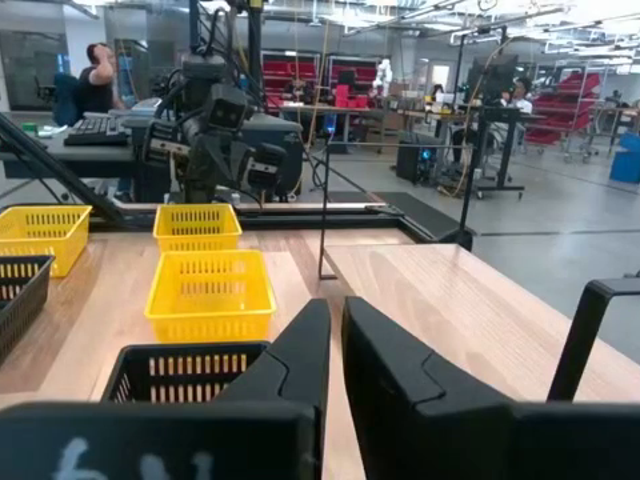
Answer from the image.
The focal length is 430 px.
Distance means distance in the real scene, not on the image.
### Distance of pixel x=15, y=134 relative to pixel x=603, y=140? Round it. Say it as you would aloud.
five hundred three centimetres

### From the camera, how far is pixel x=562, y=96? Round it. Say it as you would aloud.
four hundred fifteen centimetres

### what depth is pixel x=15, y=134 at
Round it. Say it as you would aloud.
sixty-five centimetres

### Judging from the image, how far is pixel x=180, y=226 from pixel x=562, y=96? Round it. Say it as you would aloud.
four hundred forty-seven centimetres

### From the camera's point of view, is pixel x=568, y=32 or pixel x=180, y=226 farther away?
pixel x=568, y=32

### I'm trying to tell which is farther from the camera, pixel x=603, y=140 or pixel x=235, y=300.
pixel x=603, y=140

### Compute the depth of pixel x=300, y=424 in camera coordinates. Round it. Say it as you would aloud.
three centimetres

